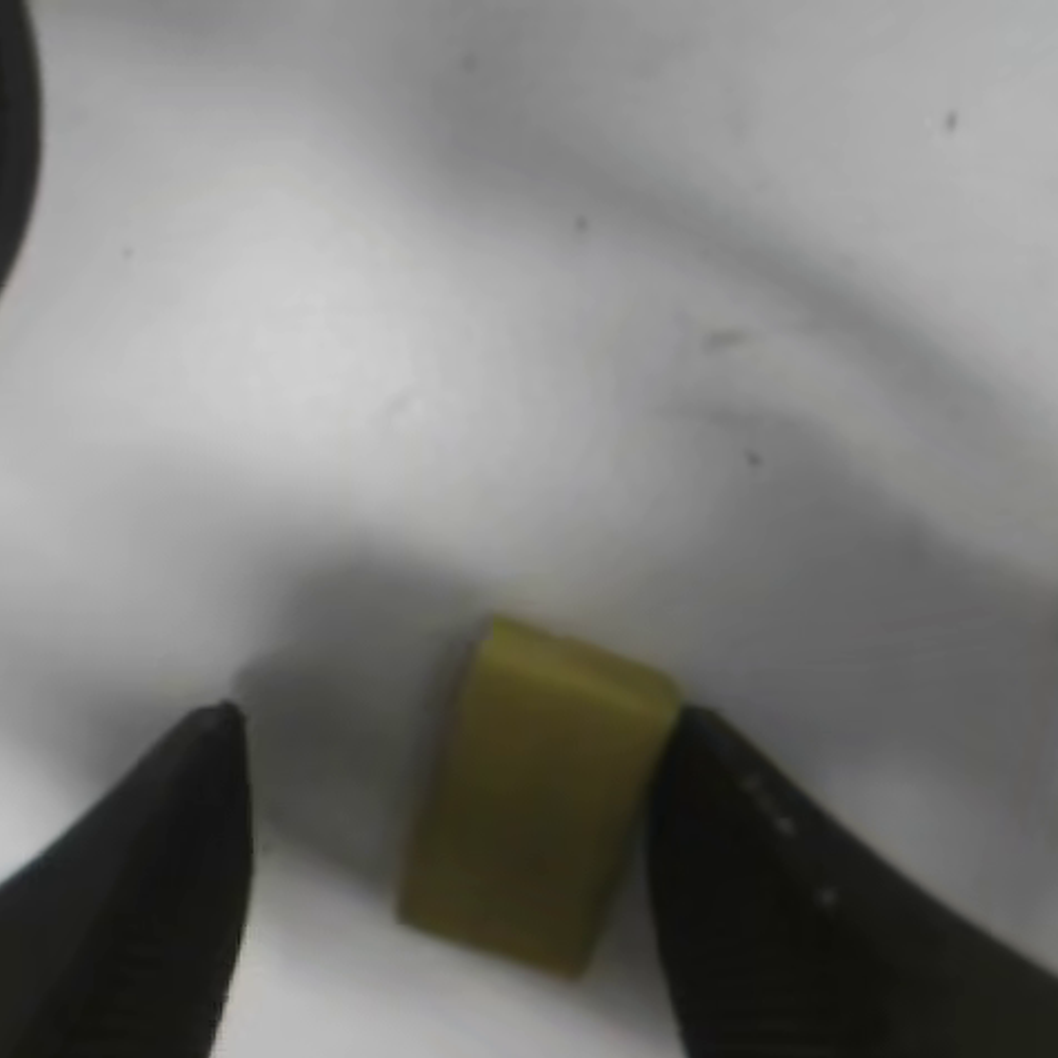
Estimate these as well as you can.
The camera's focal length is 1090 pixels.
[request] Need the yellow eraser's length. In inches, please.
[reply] 1.4 inches
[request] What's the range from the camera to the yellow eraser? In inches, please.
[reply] 4.6 inches
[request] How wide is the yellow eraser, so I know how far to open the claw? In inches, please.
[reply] 0.9 inches
